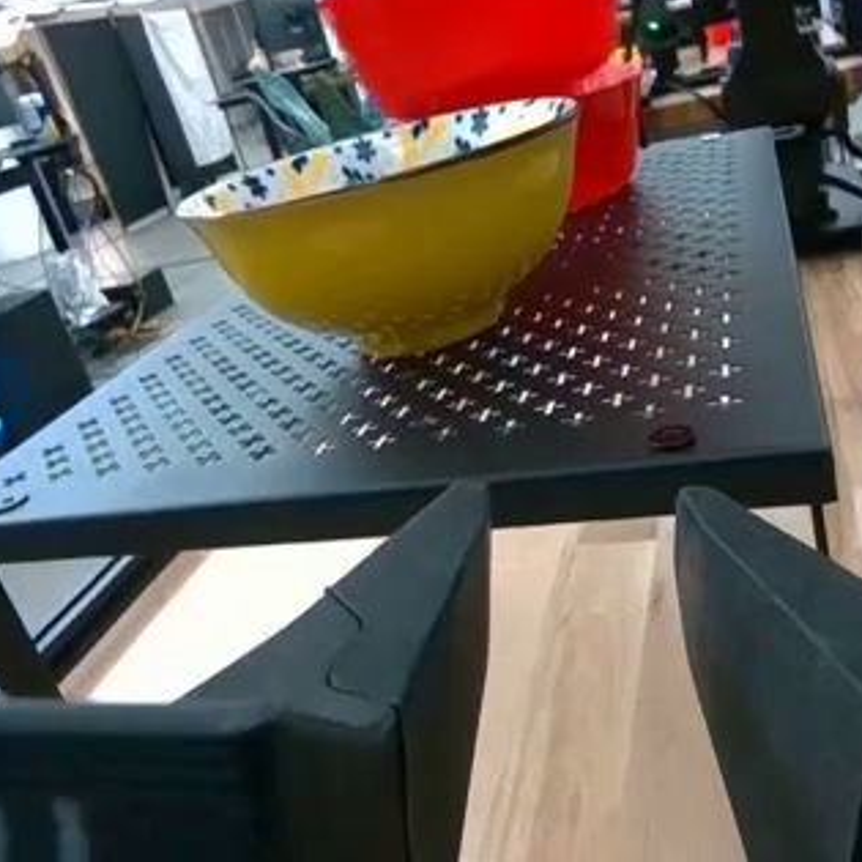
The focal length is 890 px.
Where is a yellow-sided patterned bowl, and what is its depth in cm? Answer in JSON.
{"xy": [381, 233], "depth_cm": 22.5}
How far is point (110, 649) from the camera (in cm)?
43.3
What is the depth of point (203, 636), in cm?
42.0
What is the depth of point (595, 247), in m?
0.33
